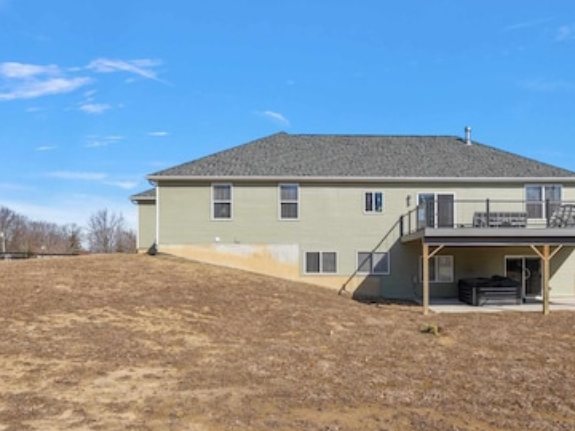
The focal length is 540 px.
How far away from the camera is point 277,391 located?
25.4 feet

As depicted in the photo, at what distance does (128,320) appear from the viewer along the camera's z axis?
12.7 m

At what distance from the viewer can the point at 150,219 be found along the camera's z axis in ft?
75.6

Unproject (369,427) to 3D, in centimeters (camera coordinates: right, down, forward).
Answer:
(96, 248, 606)

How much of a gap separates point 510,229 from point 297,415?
12049 mm

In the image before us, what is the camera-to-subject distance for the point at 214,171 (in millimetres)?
21879

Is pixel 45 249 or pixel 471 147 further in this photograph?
pixel 45 249

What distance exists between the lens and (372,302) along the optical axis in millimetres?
18951

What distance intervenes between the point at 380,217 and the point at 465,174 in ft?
12.5

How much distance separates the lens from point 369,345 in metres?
11.4

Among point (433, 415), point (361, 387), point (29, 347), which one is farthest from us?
point (29, 347)

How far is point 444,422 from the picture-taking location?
20.1ft

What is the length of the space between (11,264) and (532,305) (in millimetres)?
17975

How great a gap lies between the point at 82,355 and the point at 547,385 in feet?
25.8

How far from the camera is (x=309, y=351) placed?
10.6 metres

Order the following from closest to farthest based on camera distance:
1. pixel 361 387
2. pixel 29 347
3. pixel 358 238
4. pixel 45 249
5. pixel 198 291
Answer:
1. pixel 361 387
2. pixel 29 347
3. pixel 198 291
4. pixel 358 238
5. pixel 45 249

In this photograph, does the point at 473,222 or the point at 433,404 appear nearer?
the point at 433,404

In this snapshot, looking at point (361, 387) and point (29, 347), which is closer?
point (361, 387)

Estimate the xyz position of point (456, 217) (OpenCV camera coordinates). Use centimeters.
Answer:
(664, 9, 2060)

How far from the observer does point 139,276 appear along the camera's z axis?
690 inches

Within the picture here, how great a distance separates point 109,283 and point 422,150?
14.1 m

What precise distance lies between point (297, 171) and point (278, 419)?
51.9 ft

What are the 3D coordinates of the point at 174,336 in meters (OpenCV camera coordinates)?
(-2.36, 2.59, 11.65)
